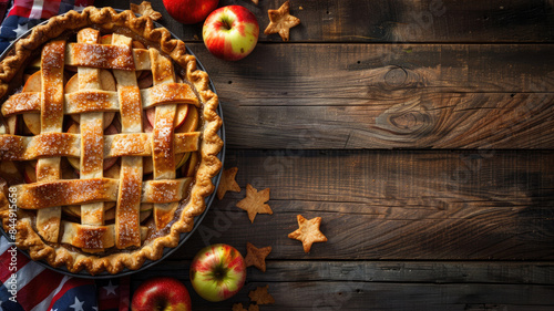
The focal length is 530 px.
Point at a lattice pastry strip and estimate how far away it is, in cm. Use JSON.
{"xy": [50, 125], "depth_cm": 59.0}
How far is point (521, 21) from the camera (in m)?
0.702
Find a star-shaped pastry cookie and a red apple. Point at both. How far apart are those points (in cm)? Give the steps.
Star-shaped pastry cookie: pixel (308, 232), depth ≈ 68.9 cm
Red apple: pixel (217, 272), depth ≈ 64.5 cm
Offset in the image plane ≈ 12.1 cm
Depth offset = 68.9 − 64.5 = 4.4 cm
Distance = √(offset in the image plane² + depth offset²) = √(12.1² + 4.4²) = 12.9 cm
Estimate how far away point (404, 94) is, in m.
0.699
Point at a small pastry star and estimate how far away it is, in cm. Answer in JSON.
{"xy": [255, 201], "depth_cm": 68.8}
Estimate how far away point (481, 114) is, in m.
0.703
